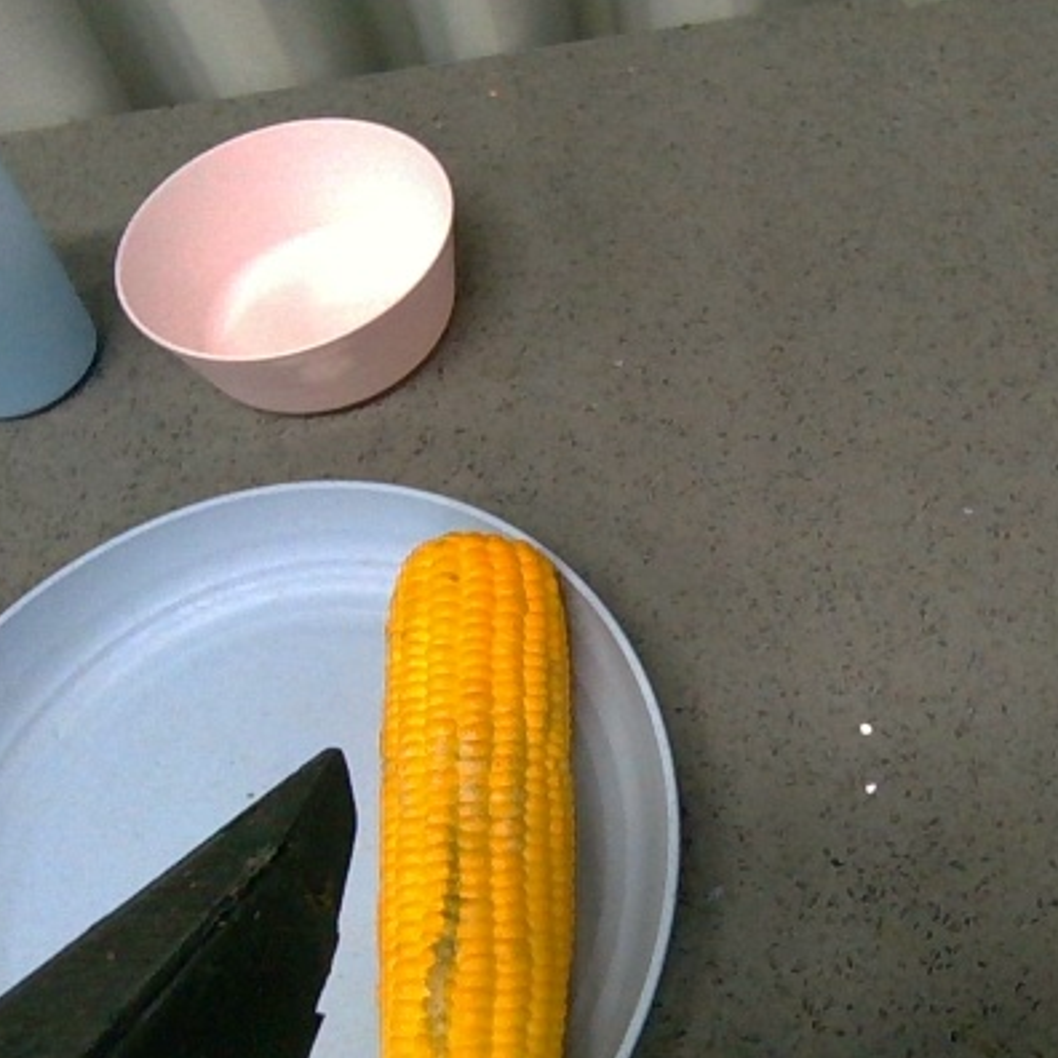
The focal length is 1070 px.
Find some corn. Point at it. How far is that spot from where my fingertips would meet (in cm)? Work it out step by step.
Where the fingertips would meet: at (769, 778), depth ~ 10.0 cm
Corn: at (479, 818), depth ~ 24.7 cm
Forward = object depth - fingertip depth = 24.7 - 10.0 = 14.7 cm
Right of the fingertips ~ -5.6 cm
Down from the fingertips ~ 4.2 cm
Straight-line distance = sqrt(forward**2 + right**2 + down**2) = sqrt(14.7**2 + (-5.6)**2 + 4.2**2) = 16.3 cm
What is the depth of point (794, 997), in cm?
26.8
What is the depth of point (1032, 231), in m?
0.41
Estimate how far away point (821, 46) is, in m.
0.49
